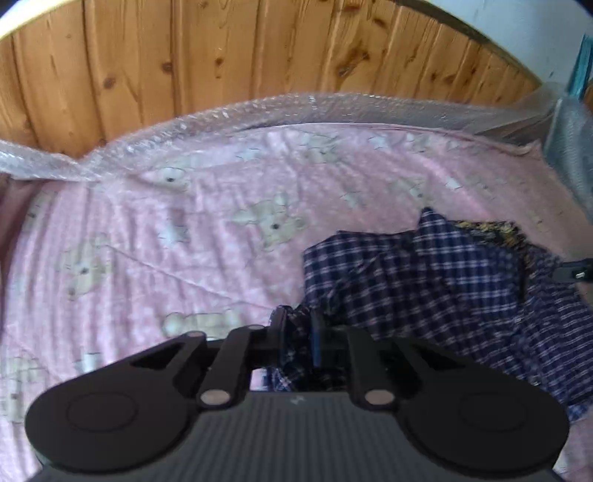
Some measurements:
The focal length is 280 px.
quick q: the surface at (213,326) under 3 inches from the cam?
no
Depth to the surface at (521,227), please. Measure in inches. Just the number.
13.0
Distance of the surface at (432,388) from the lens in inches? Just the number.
2.3
